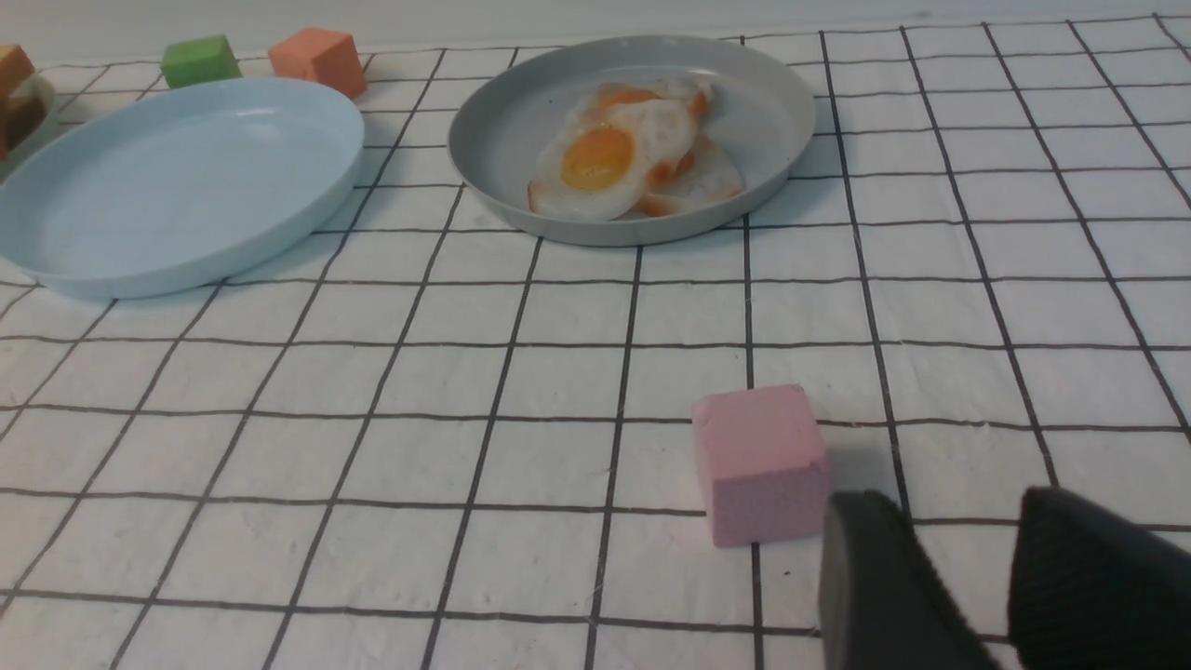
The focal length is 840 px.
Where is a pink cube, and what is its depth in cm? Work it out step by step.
Pixel: (758, 440)
Endpoints: (752, 390), (772, 539)
Apparent size = sqrt((772 - 752)^2 + (539 - 390)^2) = 150 px
Actual size ≈ 4.7 cm
Distance from the camera = focal length * actual size / apparent size = 840 * 4.7 / 150 = 26.3 cm
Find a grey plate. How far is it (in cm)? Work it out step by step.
Pixel: (758, 124)
Endpoints: (451, 155), (813, 127)
Apparent size = sqrt((813 - 451)^2 + (155 - 127)^2) = 363 px
Actual size ≈ 18.5 cm
Distance from the camera = focal length * actual size / apparent size = 840 * 18.5 / 363 = 42.8 cm
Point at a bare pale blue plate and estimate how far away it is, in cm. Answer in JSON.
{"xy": [171, 194], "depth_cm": 45.7}
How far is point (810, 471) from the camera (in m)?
0.24
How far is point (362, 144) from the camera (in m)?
0.44
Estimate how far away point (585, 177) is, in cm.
41.0
